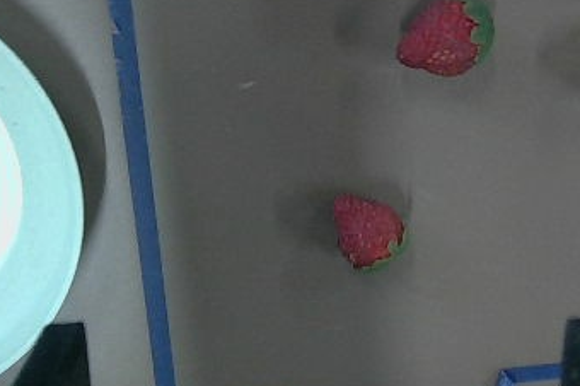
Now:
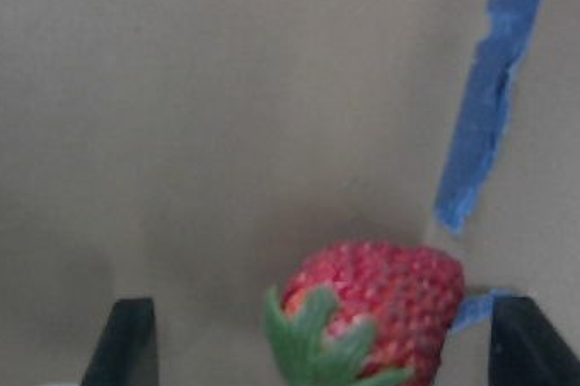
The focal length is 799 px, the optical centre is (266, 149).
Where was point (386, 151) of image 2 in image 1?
out of view
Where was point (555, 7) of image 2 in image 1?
out of view
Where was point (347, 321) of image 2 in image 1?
out of view
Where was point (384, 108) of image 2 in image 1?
out of view
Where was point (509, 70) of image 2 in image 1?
out of view
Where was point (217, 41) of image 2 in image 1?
out of view
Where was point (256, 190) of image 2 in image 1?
out of view
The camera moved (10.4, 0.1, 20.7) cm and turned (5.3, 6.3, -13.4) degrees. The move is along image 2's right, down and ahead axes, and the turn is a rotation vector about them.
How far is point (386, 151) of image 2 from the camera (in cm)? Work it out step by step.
Match in image 1: out of view, so can't triangulate
Depth ≈ 15.5 cm
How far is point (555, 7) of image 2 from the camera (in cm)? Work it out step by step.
Match in image 1: out of view, so can't triangulate
Depth ≈ 15.1 cm
